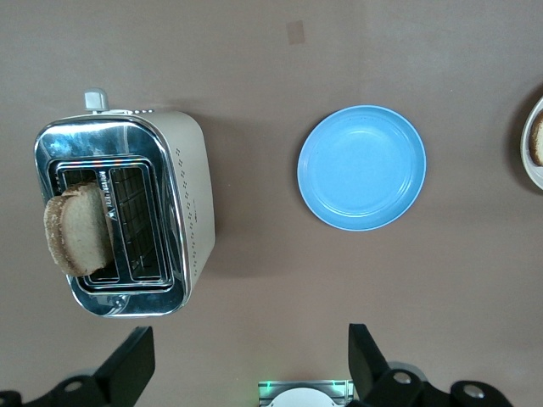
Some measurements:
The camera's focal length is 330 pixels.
I'm wondering how far the blue plate seen at (362, 167) is from the toaster seen at (187, 196). (in inches) Reply in plain English. Answer: In the real scene, the toaster seen at (187, 196) and the blue plate seen at (362, 167) are separated by 11.1 in, point to point.
Which sits further from the lens, the blue plate seen at (362, 167) or the toaster seen at (187, 196)? Reply in plain English. Answer: Checking the toaster seen at (187, 196) against the blue plate seen at (362, 167), the farther from the camera turns out to be the blue plate.
Is pixel (239, 253) at less than 50 in from the camera? Yes or no? Answer: yes
I'd like the distance from the camera to pixel (191, 73). (in inches) Reply in plain English. Answer: Pixel (191, 73) sits 19.4 in from the camera.
How far into the scene is pixel (159, 298), counting from the camera, in inches? Reply in plain English. Answer: From the viewpoint of this photo, pixel (159, 298) is 15.9 in away.
Distance from camera: which is greater, pixel (88, 209) or pixel (461, 132)? Reply in plain English. Answer: Between pixel (88, 209) and pixel (461, 132), the one lying at greater depth is pixel (461, 132).
Which one's further back, pixel (120, 81) or pixel (437, 382)? Reply in plain English. Answer: Of pixel (120, 81) and pixel (437, 382), the more remote from the camera is pixel (437, 382).
Give me the direct distance from pixel (88, 209) to pixel (120, 81). (in inches) Reply in plain English. Answer: The 3D distance between pixel (88, 209) and pixel (120, 81) comes to 9.4 in.
